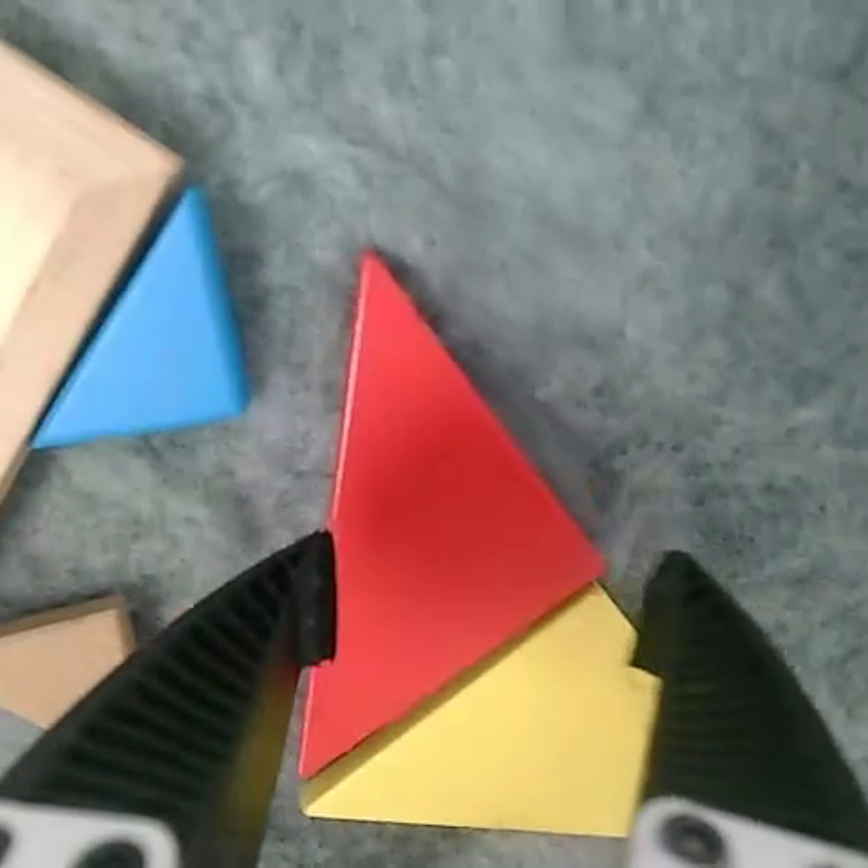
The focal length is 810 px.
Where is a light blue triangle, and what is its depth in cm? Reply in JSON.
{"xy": [154, 344], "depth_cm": 12.3}
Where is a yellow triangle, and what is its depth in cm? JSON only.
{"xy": [528, 740], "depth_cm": 14.9}
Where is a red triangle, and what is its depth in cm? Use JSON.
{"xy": [436, 489], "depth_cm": 13.4}
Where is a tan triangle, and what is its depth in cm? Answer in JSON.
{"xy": [29, 660], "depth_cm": 13.6}
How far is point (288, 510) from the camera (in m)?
0.143
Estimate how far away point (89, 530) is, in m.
0.141
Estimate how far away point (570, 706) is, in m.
0.148
